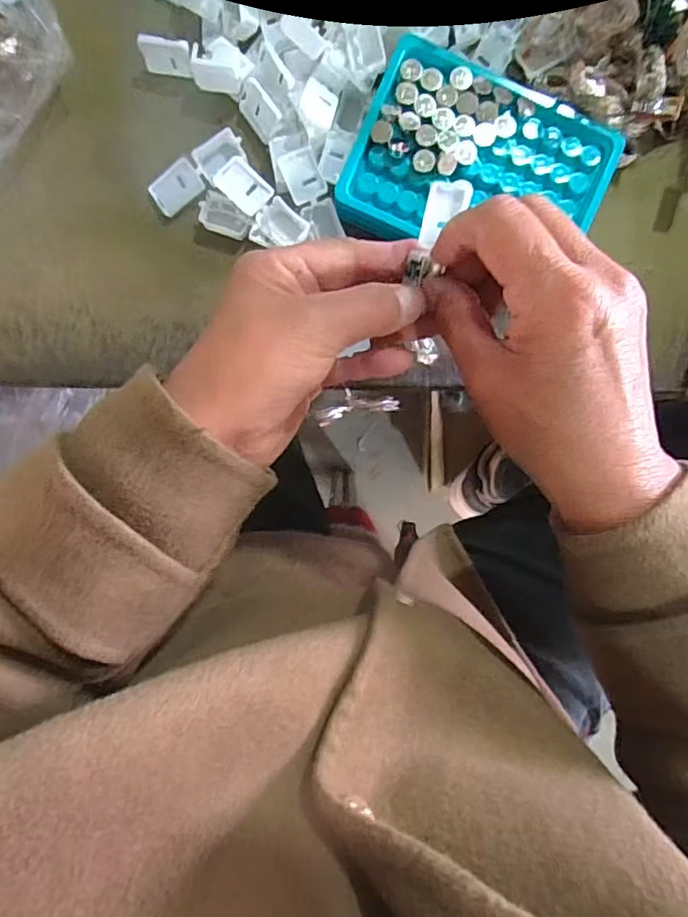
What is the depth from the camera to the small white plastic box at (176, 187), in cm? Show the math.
Opposite edges: (154, 205), (198, 170)
Real span across the view ≈ 3.0 cm
Apparent span = √((198 − 154)² + (205 − 170)²) = 56 px
Focal length ≈ 550 px
Distance from the camera = focal length × real span ÷ apparent span = 550 × 3.0 ÷ 56 = 29.5 cm
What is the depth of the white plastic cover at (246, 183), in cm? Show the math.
Opposite edges: (222, 167), (265, 206)
Real span across the view ≈ 3.1 cm
Apparent span = √((265 − 222)² + (206 − 167)²) = 58 px
Distance from the camera = focal length × real span ÷ apparent span = 550 × 3.1 ÷ 58 = 29.4 cm
